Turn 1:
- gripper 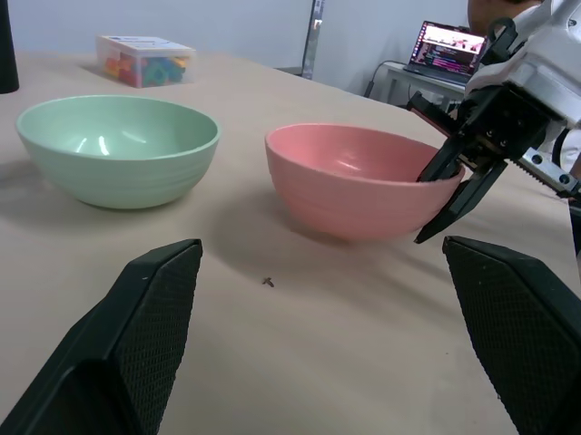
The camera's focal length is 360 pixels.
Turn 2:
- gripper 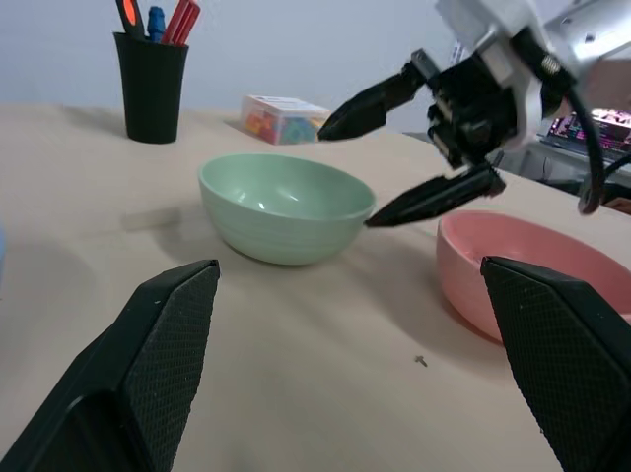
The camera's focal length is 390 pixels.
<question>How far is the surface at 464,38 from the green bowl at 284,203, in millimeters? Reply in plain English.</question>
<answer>They're about 208 mm apart.</answer>
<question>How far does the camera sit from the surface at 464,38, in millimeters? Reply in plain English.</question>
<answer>Roughly 204 mm.</answer>
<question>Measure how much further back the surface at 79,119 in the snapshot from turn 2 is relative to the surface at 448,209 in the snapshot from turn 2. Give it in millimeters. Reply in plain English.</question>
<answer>It's 308 mm farther away.</answer>
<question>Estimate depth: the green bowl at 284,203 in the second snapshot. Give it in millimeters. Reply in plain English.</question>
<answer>The depth is 364 mm.</answer>
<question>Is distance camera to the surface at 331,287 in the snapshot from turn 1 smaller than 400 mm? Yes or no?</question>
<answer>yes</answer>
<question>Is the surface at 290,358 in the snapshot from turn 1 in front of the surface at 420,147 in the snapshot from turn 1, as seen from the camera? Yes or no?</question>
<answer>yes</answer>
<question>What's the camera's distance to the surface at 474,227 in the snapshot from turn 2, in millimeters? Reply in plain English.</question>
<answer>Roughly 318 mm.</answer>
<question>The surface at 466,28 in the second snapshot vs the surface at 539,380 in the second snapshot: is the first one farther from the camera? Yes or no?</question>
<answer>yes</answer>
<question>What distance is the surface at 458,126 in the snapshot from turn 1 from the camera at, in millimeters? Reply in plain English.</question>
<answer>I'd say 252 mm.</answer>
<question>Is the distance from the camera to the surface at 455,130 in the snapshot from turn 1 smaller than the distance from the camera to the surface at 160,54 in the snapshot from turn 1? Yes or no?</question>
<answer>yes</answer>
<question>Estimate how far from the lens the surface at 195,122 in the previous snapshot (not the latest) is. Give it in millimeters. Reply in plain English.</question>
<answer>303 mm.</answer>
